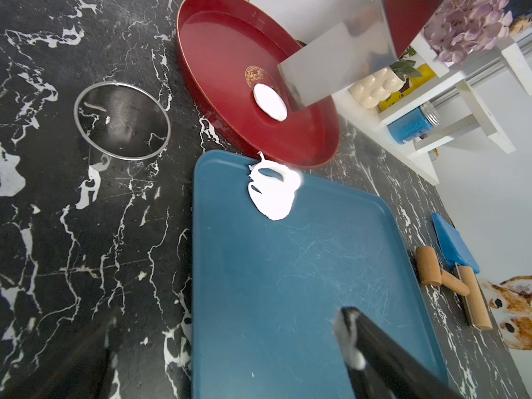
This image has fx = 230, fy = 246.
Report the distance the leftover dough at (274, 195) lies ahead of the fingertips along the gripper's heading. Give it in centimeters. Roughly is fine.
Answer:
Approx. 18 cm
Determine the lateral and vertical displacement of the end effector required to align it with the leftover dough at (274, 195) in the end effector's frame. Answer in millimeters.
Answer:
50 mm to the right, 42 mm down
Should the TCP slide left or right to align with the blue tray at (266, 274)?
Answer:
Right
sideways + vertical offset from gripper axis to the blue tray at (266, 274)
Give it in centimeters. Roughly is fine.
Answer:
3 cm to the right, 9 cm down
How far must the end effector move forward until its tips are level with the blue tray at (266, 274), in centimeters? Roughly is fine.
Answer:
Approx. 11 cm
